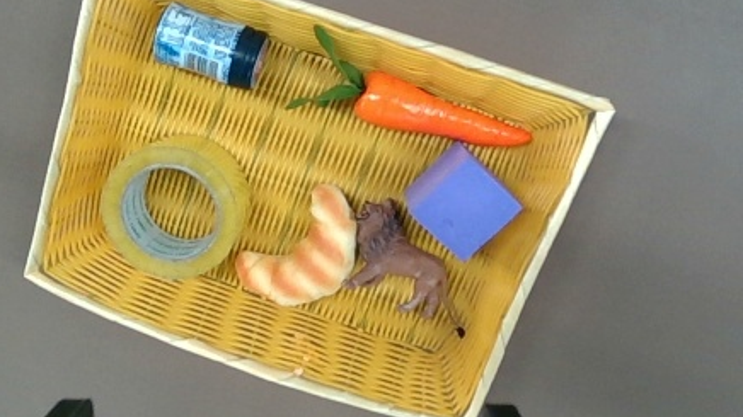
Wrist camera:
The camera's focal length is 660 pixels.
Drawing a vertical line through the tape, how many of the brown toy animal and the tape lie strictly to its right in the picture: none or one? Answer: one
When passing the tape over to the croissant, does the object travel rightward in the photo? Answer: yes
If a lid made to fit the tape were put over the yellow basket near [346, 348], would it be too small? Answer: yes
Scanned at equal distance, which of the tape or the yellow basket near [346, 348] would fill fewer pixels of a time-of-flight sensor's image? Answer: the tape
